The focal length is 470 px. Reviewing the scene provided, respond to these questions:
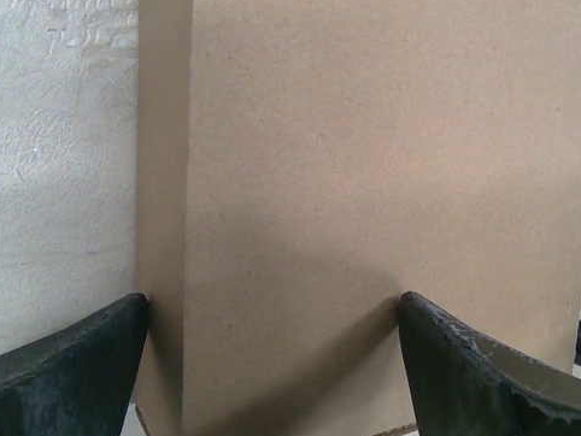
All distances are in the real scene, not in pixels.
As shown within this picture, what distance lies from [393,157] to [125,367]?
9.9 cm

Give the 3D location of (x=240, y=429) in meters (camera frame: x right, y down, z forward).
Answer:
(-0.014, 0.059, 0.130)

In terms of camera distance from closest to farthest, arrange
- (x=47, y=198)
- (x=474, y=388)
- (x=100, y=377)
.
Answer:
1. (x=474, y=388)
2. (x=100, y=377)
3. (x=47, y=198)

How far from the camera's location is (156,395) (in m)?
0.145

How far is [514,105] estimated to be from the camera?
168mm

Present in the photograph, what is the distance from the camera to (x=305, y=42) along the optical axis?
126 millimetres

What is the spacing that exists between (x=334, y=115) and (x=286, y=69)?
19mm

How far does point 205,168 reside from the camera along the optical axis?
11.7 cm

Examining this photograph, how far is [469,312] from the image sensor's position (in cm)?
16.9

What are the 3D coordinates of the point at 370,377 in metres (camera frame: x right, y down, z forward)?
(0.026, 0.051, 0.149)

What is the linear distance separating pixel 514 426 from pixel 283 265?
0.071 meters

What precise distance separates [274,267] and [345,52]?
0.064m

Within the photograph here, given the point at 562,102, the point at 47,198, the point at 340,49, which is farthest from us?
the point at 562,102

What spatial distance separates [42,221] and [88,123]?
3.5cm

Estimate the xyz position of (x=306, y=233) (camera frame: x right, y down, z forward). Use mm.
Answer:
(5, 4, 132)

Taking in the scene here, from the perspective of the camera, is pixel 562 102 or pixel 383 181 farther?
pixel 562 102

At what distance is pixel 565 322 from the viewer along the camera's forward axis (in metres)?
0.201

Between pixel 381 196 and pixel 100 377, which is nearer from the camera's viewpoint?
pixel 100 377

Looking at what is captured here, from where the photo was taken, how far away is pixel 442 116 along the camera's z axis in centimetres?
15.2

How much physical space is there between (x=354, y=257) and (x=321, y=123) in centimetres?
4.1

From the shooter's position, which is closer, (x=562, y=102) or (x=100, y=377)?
(x=100, y=377)

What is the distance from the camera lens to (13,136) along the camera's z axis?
14.7 centimetres

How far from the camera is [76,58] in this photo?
6.04 inches
